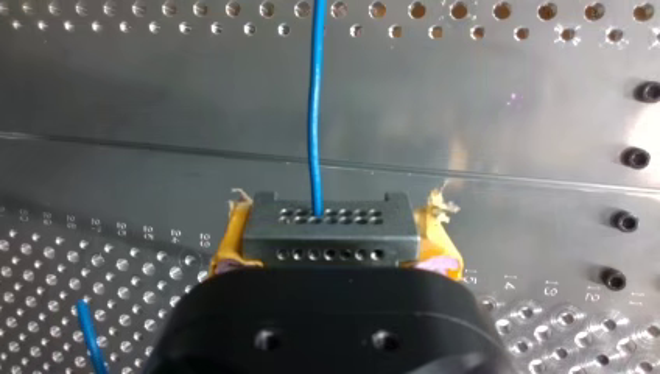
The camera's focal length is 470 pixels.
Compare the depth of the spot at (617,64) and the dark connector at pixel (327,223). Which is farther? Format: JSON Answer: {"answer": "spot at (617,64)"}
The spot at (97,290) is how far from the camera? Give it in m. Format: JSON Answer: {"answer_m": 0.32}
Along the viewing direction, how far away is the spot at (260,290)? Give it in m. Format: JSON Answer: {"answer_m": 0.08}
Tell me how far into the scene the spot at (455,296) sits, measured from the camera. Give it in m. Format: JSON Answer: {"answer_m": 0.08}
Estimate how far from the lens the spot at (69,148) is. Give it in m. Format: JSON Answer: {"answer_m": 0.31}
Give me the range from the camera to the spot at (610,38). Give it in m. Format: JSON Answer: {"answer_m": 0.22}
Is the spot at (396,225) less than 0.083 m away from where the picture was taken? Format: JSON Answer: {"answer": false}
